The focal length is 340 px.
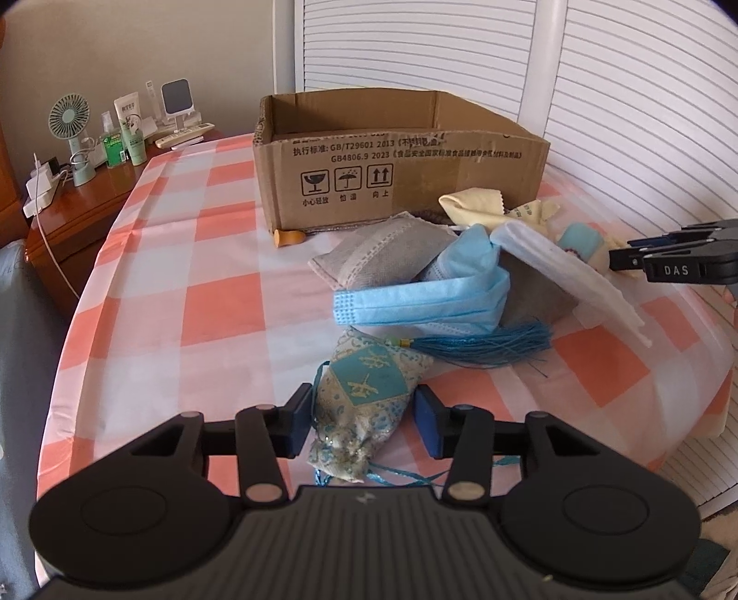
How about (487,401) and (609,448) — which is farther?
(487,401)

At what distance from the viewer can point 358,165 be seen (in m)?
0.236

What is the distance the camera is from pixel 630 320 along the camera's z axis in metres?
0.152

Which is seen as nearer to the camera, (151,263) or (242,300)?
(242,300)

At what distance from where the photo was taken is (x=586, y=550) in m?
0.038

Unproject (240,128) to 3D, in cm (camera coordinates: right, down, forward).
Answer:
(-39.8, -57.6, 93.0)

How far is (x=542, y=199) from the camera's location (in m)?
0.331

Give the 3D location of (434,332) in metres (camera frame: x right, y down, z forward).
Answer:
(0.035, 0.011, 0.175)

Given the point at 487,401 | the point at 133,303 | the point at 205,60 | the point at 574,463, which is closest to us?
the point at 574,463

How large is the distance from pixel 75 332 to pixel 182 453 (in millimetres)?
215

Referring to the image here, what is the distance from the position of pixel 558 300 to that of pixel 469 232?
3.05 inches

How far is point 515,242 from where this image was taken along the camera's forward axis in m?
0.162

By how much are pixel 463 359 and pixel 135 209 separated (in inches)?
13.99

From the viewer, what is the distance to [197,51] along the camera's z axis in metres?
0.672

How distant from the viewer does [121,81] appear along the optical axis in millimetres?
576

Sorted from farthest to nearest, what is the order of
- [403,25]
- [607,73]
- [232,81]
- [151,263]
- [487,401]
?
1. [232,81]
2. [403,25]
3. [607,73]
4. [151,263]
5. [487,401]

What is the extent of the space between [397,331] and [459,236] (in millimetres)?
90

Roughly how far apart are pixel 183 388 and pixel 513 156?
0.993ft

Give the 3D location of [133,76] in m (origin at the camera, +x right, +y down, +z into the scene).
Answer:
(-0.617, -0.620, 0.591)

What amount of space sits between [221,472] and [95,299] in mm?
184

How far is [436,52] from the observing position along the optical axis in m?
0.544

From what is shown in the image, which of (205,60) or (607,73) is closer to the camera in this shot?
(607,73)

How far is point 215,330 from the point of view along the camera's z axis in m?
0.200
